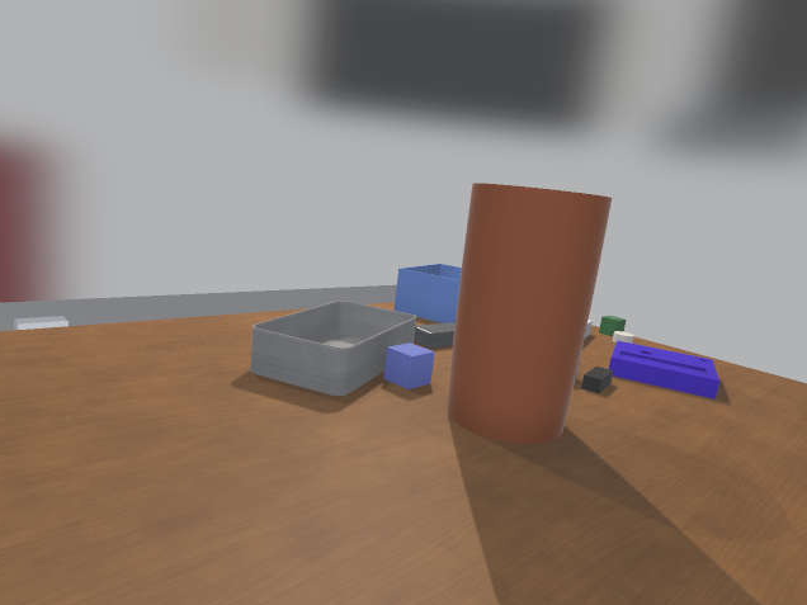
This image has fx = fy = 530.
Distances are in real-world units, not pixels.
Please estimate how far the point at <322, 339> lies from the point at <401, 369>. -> 7.7in
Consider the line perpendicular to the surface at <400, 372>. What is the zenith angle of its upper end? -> 90 degrees
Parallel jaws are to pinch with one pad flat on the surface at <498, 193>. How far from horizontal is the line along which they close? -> 0 degrees
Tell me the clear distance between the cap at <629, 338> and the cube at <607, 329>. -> 0.8in
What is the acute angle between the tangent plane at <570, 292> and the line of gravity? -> 1 degree
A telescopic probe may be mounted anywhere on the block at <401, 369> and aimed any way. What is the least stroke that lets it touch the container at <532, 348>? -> 1.9in
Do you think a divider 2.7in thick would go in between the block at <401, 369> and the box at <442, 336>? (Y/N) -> Y
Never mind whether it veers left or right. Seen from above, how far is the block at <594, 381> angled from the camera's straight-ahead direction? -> 34 degrees
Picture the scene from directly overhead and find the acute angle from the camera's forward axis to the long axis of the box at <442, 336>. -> 51 degrees
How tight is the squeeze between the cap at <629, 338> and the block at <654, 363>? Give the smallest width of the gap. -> 4.0in
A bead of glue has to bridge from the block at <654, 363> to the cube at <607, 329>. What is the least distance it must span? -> 6.0in
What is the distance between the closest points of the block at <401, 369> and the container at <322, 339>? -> 0.5in
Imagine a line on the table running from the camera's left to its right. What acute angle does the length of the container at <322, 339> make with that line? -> 67 degrees
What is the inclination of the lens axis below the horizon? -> 11 degrees
